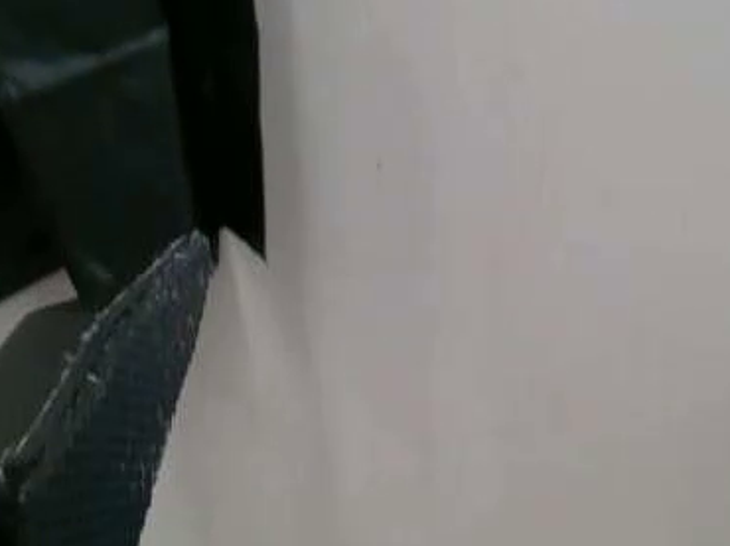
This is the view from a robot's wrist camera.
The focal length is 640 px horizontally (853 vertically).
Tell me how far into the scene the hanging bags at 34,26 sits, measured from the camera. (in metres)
Roughly 0.409m
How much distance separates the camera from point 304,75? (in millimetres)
Roughly 469mm
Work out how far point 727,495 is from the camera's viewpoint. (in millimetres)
Roughly 535mm
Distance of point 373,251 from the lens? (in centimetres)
Roughly 49.9cm
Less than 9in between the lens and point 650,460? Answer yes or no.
No
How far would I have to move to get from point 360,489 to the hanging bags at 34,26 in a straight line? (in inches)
Roughly 14.1in
